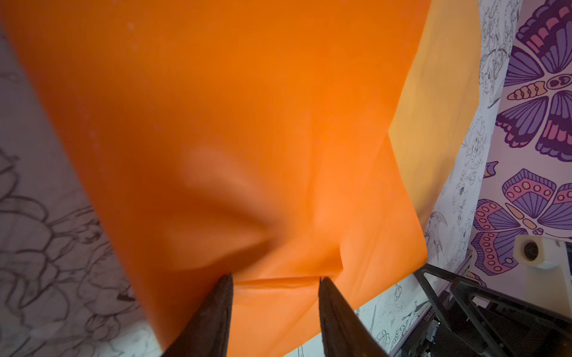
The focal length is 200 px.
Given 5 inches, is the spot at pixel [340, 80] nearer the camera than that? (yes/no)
yes

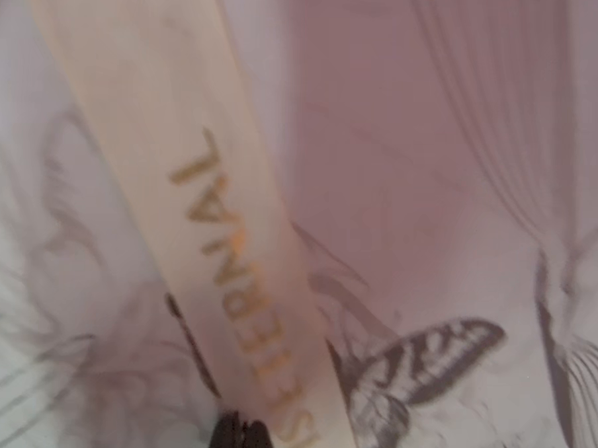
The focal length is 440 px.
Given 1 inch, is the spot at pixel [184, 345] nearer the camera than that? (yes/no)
no

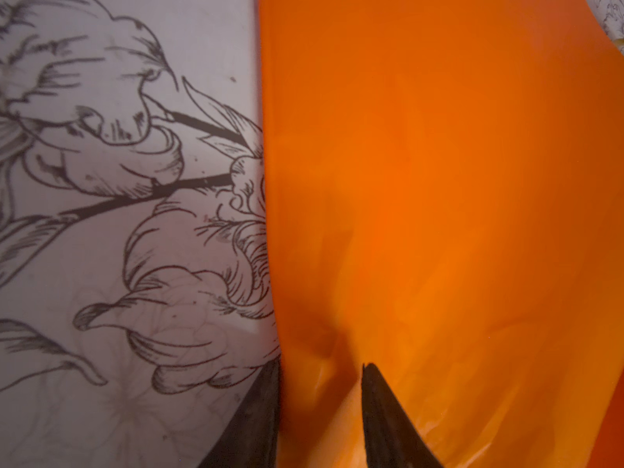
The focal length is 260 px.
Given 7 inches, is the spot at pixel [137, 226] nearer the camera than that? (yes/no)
yes

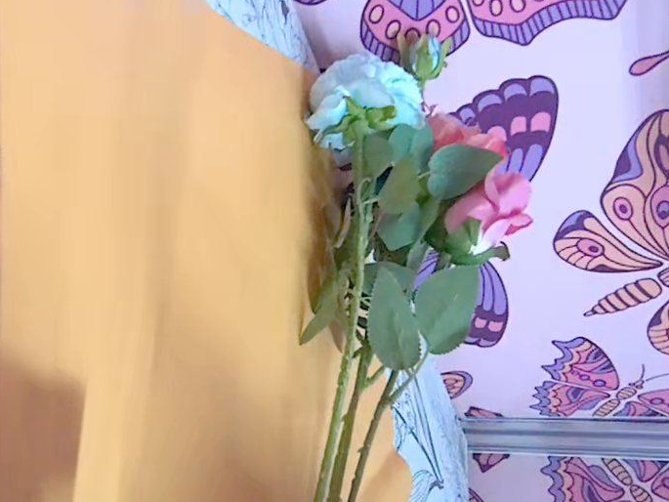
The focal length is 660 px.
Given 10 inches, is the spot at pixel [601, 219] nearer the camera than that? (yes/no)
no

